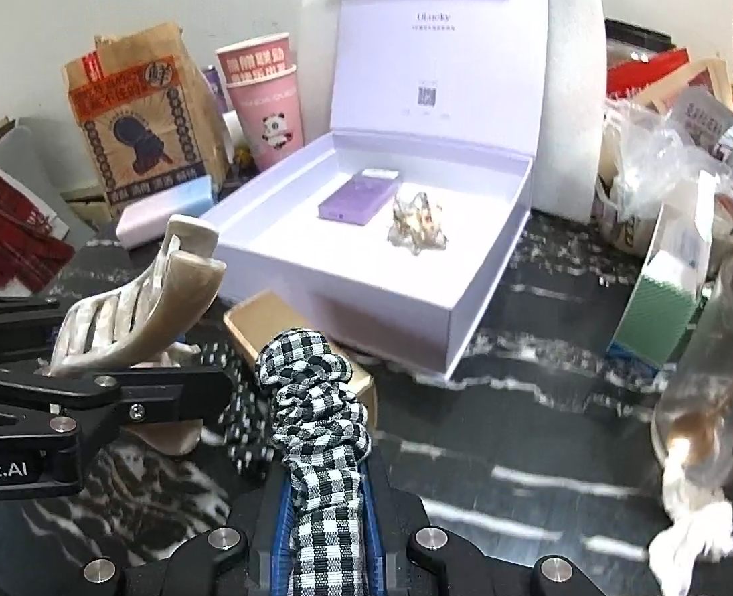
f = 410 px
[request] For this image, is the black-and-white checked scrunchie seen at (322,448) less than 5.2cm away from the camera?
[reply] No.
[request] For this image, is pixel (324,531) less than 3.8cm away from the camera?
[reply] No.
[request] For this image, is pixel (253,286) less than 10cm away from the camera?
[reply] No.
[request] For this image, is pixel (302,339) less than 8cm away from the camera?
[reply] No.
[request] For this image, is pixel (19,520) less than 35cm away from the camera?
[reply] Yes.
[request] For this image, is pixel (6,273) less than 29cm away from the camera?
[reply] No.
